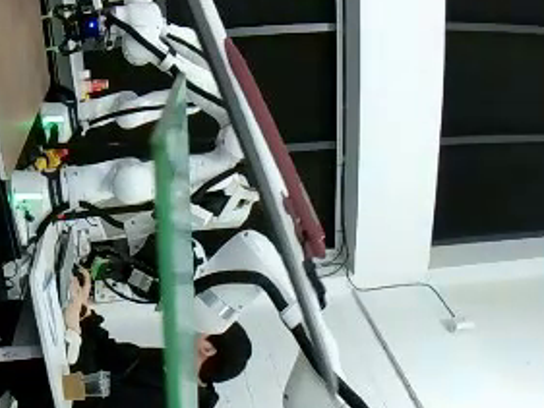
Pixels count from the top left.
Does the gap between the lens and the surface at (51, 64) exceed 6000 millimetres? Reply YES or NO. NO
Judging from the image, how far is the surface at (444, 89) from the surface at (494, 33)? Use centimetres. My estimate is 56.4 centimetres.
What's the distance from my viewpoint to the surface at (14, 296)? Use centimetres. The camera is 218.3 centimetres from the surface at (14, 296).
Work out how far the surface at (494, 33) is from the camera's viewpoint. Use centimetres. Close to 483.5 centimetres.
